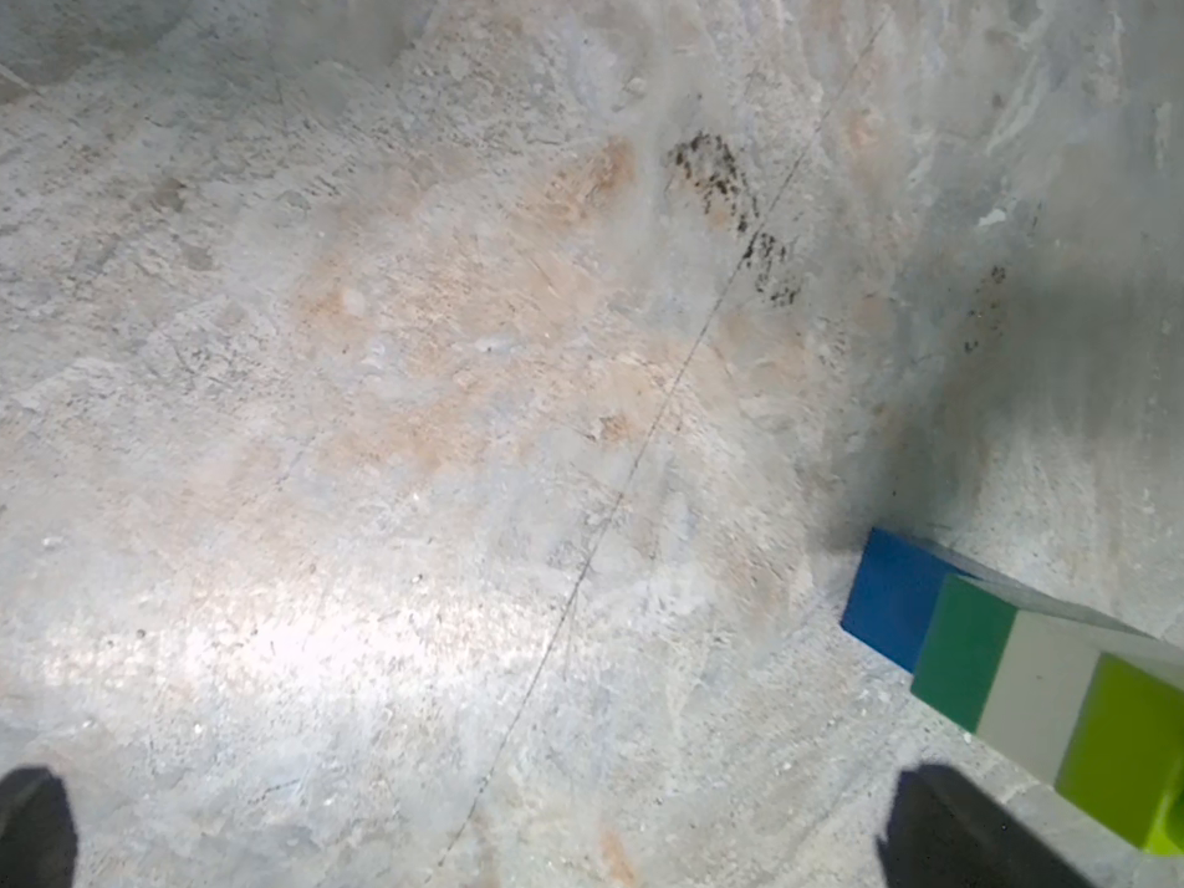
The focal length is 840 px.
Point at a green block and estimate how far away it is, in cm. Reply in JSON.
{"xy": [1160, 745], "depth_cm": 17.1}
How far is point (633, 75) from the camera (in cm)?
20.8
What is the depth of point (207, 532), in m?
0.187
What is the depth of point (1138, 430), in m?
0.303
